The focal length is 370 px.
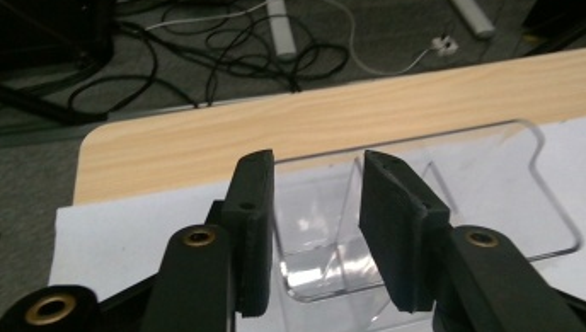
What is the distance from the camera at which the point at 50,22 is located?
1.214 m

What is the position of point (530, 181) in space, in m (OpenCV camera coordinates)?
(0.114, 0.007, 0.176)

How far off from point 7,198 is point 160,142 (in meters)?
1.000

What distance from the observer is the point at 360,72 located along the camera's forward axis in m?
1.285

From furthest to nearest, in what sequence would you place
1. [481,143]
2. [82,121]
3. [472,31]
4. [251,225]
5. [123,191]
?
1. [472,31]
2. [82,121]
3. [123,191]
4. [481,143]
5. [251,225]

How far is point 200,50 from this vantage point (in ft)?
4.548

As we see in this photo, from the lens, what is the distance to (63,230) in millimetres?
255

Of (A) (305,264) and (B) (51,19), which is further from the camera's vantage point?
(B) (51,19)

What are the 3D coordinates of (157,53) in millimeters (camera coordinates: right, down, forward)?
(-503, -416, 1384)

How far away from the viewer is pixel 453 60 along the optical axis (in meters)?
1.295

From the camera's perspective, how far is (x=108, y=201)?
270 millimetres

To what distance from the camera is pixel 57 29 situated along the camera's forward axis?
1232mm

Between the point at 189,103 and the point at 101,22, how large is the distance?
0.462 metres

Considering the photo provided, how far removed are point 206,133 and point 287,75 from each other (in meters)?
0.995

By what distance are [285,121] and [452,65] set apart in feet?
3.740

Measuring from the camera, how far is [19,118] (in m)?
1.195

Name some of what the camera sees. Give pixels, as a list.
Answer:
- clear holder (333, 256)

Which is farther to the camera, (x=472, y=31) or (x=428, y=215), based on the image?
(x=472, y=31)
